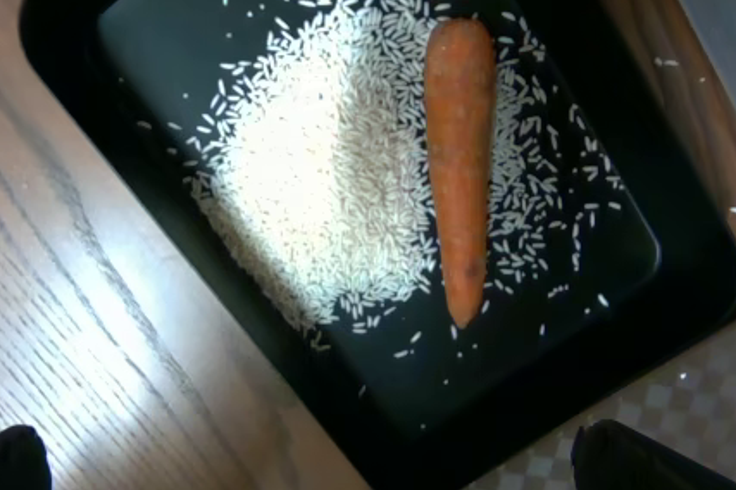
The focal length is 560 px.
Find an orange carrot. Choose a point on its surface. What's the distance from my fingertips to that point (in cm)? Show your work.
Where the fingertips would meet: pixel (302, 454), depth ≈ 9.5 cm
Orange carrot: pixel (459, 49), depth ≈ 21.6 cm
Forward = object depth - fingertip depth = 21.6 - 9.5 = 12.1 cm
Right of the fingertips ≈ 6.0 cm
Down from the fingertips ≈ -11.4 cm
Straight-line distance = √(forward² + right² + down²) = √(12.1² + 6.0² + (-11.4)²) = 17.7 cm
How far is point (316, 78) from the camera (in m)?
0.244
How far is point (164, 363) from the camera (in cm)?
27.7
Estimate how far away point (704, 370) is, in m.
0.278
